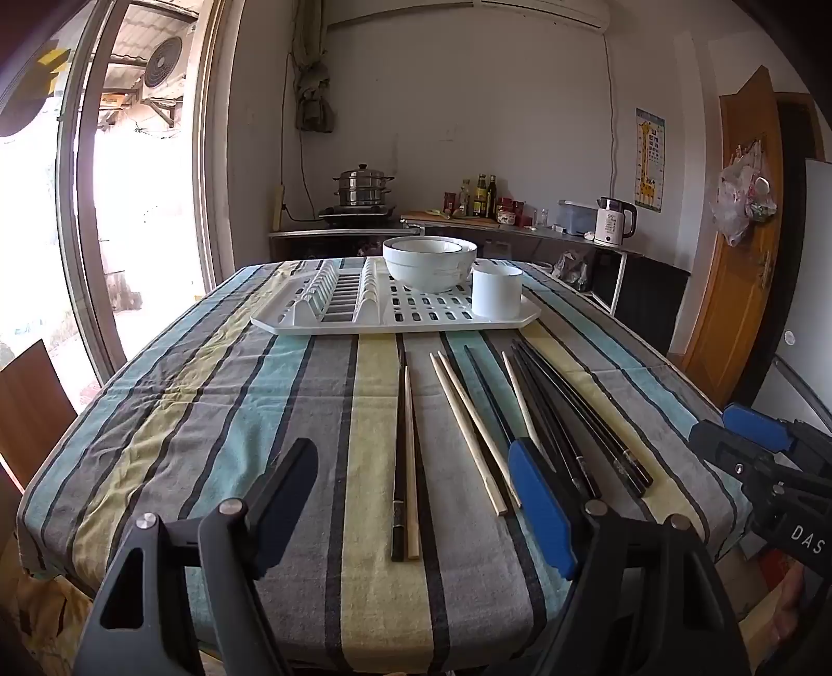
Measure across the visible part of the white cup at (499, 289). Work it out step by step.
Real size ≈ 6.5 cm
Edges: (471, 289), (521, 289)
Size in pixels = 521 - 471 = 50 px
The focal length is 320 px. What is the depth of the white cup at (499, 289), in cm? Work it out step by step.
Depth = focal length × real size / size in pixels = 320 × 6.5 / 50 = 41.6 cm
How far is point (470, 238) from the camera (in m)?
1.658
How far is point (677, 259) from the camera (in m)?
1.529
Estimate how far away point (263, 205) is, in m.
1.262
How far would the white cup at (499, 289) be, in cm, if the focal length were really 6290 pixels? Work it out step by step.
Depth = focal length × real size / size in pixels = 6290 × 6.5 / 50 = 817.7 cm
